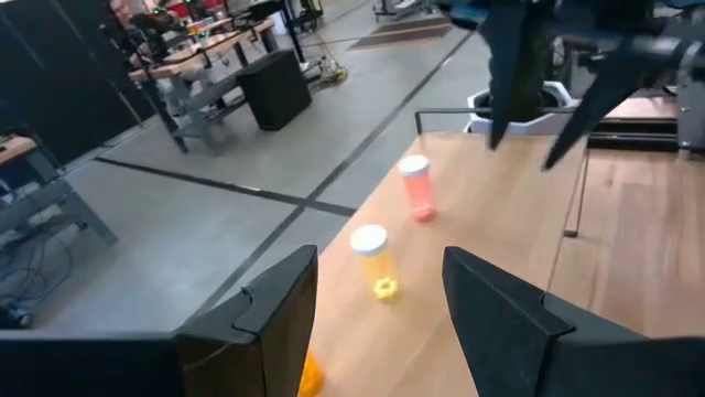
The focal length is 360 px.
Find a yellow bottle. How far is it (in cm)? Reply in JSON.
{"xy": [368, 238], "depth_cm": 25.9}
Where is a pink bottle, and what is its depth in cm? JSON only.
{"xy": [412, 165], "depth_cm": 32.2}
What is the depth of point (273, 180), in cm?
263.9
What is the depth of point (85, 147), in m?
4.12
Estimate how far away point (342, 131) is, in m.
2.97
